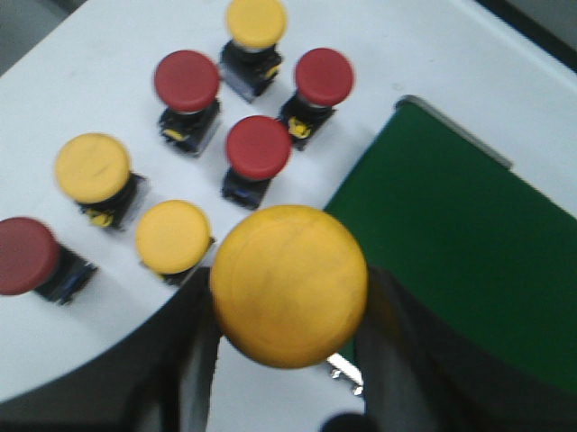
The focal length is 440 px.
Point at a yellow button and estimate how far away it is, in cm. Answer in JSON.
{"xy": [289, 276], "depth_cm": 10.7}
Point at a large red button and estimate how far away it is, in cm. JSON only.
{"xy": [259, 143], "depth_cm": 25.0}
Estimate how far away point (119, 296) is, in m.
0.289
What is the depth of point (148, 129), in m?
0.322
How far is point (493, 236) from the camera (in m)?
0.263
